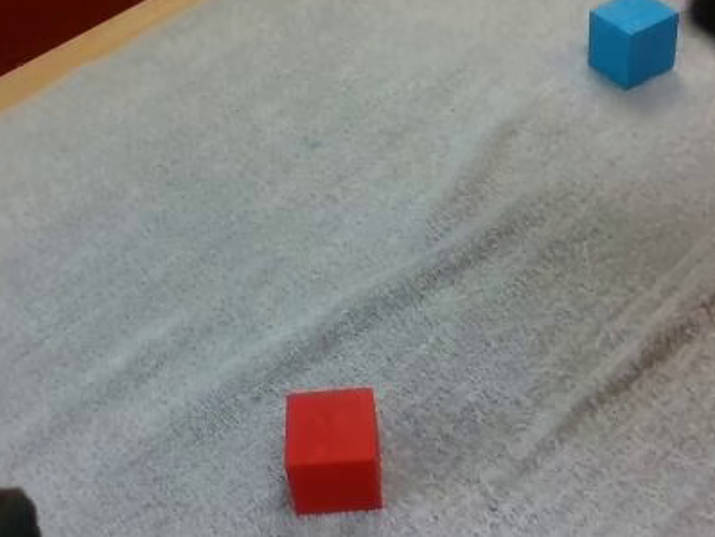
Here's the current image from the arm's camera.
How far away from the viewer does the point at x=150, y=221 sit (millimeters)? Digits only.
644
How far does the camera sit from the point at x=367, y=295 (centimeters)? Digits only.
58.3
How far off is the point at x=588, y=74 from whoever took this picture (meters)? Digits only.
0.707
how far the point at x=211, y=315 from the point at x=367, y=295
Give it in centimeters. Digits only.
8.4
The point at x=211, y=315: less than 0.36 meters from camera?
no
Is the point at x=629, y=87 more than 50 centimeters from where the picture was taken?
yes
